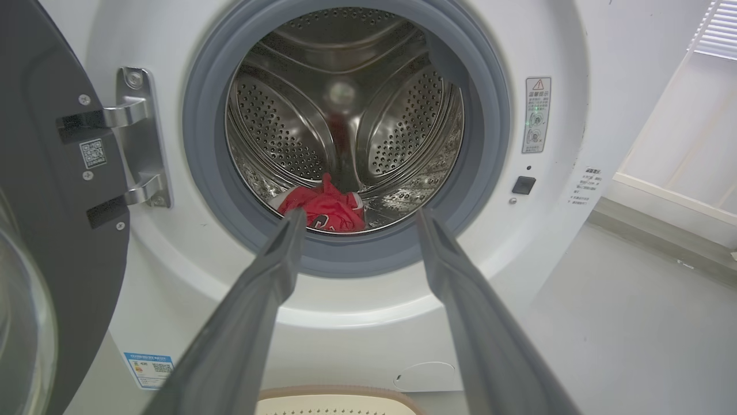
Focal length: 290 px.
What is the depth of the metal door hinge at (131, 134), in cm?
26.2
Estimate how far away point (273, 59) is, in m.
0.60
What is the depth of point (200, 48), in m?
0.25
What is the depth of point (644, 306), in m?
0.94
